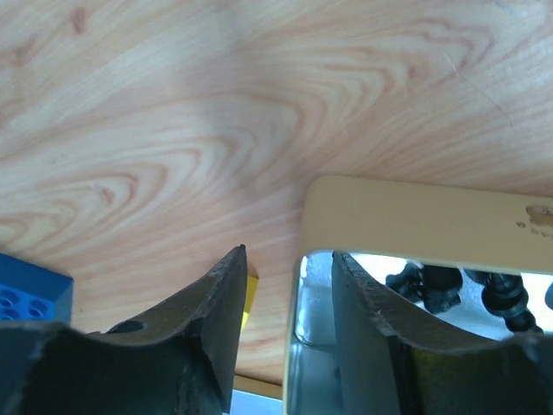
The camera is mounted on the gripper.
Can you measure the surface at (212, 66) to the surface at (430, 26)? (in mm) 79
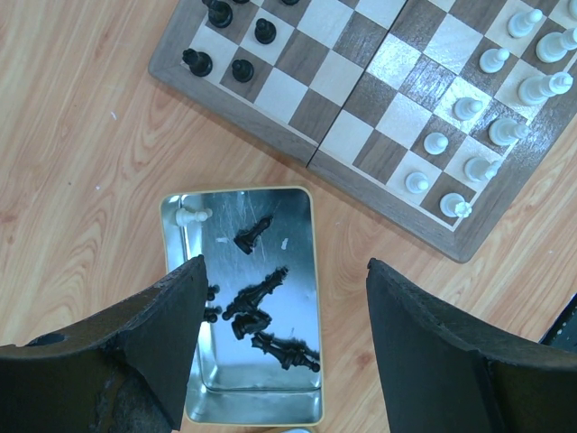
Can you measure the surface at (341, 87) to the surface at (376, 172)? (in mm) 67
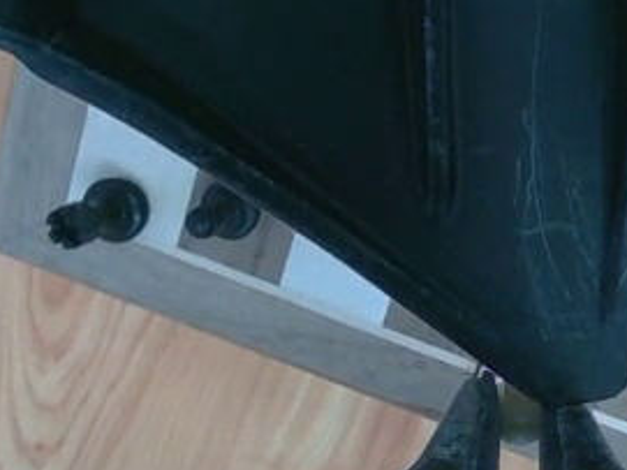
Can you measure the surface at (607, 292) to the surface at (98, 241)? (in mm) 199
